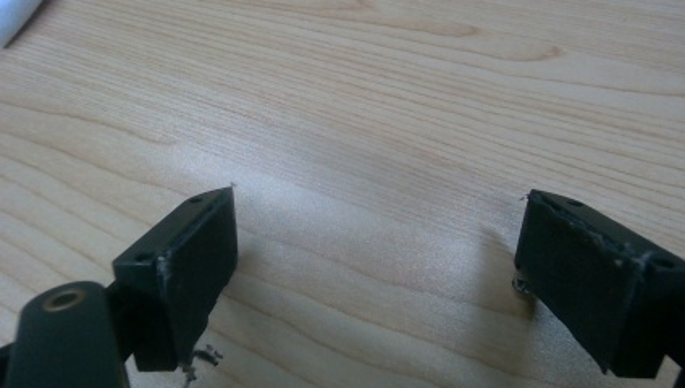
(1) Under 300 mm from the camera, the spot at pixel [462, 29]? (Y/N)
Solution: Y
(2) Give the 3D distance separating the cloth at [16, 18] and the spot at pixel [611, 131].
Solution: Around 241 mm.
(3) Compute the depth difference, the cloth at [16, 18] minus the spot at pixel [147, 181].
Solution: 32 mm behind.
